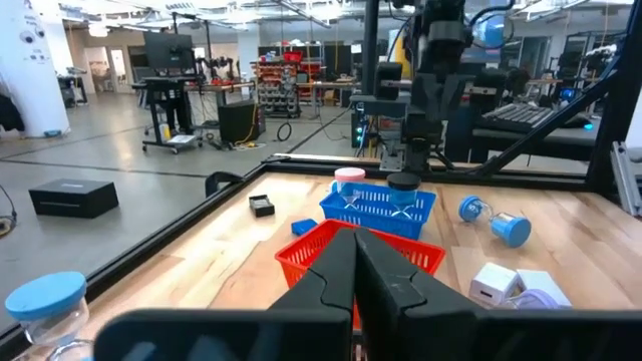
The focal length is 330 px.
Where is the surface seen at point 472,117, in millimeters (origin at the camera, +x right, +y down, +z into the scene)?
(445, -196, 966)

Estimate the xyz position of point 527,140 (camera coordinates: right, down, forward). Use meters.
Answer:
(0.421, -0.088, 0.667)

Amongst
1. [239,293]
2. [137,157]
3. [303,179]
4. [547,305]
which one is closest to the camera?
[547,305]

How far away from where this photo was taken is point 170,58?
3786mm

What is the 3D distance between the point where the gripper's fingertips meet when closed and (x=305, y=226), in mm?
398

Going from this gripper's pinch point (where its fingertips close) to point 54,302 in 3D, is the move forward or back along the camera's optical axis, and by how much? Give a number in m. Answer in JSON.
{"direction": "forward", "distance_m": 0.105}

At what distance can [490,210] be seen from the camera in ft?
1.902

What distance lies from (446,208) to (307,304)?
0.580 metres

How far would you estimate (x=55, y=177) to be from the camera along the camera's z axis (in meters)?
3.284

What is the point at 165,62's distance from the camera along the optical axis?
3.745 meters

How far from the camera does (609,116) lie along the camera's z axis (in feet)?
2.005

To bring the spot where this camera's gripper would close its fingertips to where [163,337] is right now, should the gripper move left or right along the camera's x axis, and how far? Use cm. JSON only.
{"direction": "left", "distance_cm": 2.7}

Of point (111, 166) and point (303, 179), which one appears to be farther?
point (111, 166)

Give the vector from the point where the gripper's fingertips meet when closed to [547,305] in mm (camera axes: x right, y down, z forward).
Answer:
(194, 93, 185)

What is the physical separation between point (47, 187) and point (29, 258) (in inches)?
33.22

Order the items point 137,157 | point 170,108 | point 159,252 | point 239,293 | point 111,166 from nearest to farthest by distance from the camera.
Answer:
point 239,293 < point 159,252 < point 111,166 < point 137,157 < point 170,108

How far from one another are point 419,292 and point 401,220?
14.84 inches

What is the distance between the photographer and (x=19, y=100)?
4.580m

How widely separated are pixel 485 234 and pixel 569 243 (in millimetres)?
115

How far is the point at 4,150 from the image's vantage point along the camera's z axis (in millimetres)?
4274

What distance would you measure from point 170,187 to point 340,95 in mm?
3270

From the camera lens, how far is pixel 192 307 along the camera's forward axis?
1.150 feet

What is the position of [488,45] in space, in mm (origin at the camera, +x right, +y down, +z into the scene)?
(640, -538, 1256)

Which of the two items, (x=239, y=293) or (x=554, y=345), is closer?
(x=554, y=345)

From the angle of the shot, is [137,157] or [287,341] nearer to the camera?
[287,341]

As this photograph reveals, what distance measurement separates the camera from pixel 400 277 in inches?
2.74

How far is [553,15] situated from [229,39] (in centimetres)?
442.3
